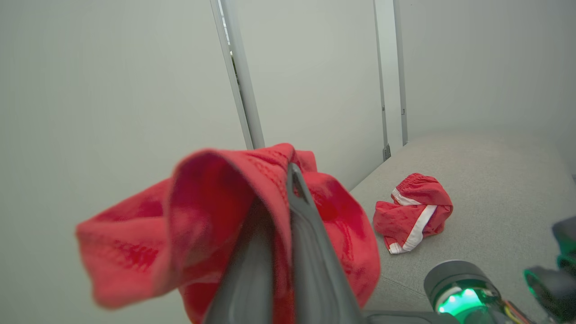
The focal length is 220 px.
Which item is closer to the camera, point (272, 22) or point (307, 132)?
point (272, 22)

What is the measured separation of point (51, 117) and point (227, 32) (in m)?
0.463

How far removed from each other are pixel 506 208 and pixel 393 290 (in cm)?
34.3

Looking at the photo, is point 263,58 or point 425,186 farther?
point 263,58

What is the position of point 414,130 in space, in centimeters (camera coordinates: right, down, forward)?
(71.5, -13.7, 123.6)

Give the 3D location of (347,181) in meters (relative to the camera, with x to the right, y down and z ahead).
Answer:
(0.324, 0.142, 1.201)

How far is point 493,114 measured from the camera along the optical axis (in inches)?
39.66

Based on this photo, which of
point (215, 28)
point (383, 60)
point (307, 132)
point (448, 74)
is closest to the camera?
point (215, 28)

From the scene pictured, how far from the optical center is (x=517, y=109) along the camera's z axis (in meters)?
0.952

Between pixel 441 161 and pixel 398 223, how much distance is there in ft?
1.585

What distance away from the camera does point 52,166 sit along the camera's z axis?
15.41 inches

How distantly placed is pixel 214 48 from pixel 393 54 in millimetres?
990

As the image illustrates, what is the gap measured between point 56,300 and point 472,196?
0.958 meters

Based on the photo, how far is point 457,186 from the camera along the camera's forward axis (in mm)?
606

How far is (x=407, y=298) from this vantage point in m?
0.382

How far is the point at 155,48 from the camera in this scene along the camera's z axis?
50.4cm

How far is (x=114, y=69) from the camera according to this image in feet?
1.477

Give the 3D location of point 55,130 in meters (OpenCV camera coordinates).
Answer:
(-0.435, -0.045, 0.391)

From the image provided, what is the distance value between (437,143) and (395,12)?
0.699 metres

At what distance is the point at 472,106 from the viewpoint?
3.424 ft

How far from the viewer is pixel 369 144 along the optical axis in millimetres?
1357

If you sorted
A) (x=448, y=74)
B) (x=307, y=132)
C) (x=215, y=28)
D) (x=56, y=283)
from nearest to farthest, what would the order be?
(x=56, y=283) → (x=215, y=28) → (x=307, y=132) → (x=448, y=74)

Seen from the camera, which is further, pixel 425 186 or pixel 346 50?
pixel 346 50
